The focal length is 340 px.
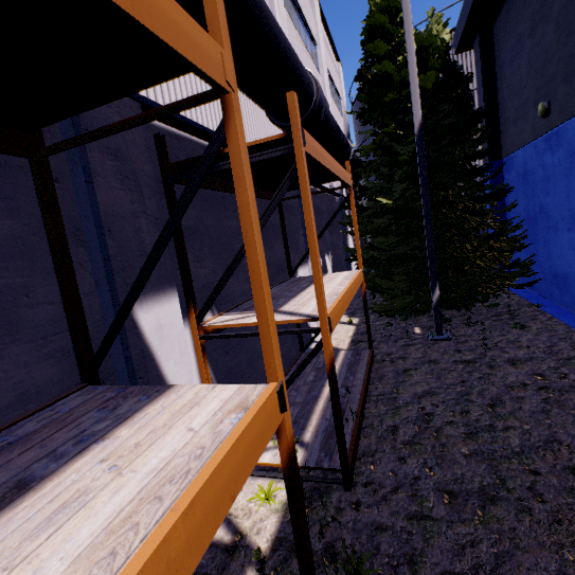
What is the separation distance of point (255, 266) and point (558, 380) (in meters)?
6.65

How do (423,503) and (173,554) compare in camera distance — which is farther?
(423,503)

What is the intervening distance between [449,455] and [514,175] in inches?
477

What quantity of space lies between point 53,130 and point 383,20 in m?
13.5

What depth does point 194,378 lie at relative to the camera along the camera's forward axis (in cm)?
465

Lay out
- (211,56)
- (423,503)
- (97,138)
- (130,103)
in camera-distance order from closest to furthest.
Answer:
1. (211,56)
2. (97,138)
3. (130,103)
4. (423,503)

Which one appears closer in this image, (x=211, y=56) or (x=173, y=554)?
(x=173, y=554)

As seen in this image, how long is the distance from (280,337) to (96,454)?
612cm

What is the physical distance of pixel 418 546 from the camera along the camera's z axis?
347 centimetres

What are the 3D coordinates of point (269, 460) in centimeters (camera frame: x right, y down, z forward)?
(-26, 244, 482)

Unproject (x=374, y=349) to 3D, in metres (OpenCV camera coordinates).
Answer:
(2.30, 1.66, 9.06)

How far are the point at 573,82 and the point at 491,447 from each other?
8.81 meters

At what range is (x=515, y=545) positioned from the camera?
334cm

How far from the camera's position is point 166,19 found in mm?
1545

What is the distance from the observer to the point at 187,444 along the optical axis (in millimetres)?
1824

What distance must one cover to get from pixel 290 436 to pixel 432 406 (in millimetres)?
4383

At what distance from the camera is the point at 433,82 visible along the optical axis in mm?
9716

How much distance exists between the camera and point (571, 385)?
19.6ft

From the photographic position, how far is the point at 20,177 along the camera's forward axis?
107 inches

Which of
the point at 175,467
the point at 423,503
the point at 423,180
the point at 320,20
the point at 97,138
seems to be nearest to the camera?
the point at 175,467

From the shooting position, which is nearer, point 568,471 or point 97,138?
point 97,138

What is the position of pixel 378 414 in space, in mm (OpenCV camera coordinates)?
(1580, 2214, 5963)

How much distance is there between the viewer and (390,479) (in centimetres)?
443
